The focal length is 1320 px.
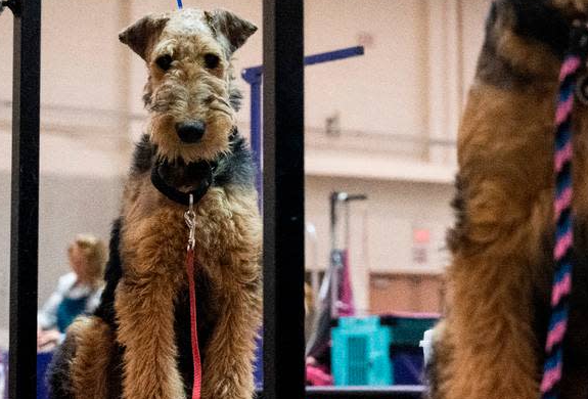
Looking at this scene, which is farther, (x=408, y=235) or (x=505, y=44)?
(x=408, y=235)

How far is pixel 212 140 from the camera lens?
2544 millimetres

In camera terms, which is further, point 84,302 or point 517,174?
point 84,302

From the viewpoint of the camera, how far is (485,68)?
1.50 m

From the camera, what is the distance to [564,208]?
1.40 meters

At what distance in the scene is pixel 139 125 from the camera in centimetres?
1363

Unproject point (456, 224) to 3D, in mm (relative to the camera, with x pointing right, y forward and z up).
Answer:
(185, 1496, -29)

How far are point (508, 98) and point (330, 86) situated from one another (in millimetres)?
13270

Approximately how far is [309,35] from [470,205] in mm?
13044

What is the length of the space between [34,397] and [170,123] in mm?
1097

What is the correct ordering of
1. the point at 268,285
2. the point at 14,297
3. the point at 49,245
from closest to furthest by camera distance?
the point at 268,285, the point at 14,297, the point at 49,245

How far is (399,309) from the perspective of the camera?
1478cm

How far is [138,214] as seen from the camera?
2614 mm

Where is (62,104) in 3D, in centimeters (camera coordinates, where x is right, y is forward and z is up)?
(-228, 1333, 94)

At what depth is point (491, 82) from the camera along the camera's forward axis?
4.85ft

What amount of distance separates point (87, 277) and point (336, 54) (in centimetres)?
362

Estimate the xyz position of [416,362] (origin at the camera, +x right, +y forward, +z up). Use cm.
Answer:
(76, 825, -102)

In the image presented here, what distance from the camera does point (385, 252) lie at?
14.8m

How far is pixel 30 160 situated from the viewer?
3304mm

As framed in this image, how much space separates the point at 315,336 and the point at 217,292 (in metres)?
5.88

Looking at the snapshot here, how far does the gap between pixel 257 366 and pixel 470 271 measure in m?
1.48

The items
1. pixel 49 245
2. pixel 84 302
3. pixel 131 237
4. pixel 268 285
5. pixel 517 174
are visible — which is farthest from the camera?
pixel 49 245

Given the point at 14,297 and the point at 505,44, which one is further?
the point at 14,297
